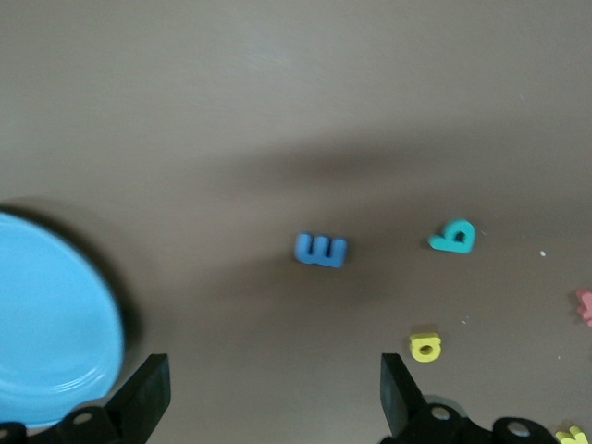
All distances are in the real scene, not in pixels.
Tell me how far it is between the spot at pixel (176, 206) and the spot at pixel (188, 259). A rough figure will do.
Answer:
The distance is about 4 centimeters.
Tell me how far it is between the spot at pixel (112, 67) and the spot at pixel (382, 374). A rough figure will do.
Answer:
The distance is about 26 centimeters.
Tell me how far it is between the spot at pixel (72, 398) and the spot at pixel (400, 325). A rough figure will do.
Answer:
The distance is about 29 centimeters.
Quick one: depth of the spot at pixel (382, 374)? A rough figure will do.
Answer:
Depth: 14 centimeters.
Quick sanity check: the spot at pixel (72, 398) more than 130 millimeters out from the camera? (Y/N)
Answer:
Y
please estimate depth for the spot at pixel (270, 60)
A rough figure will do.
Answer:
Approximately 24 centimeters.
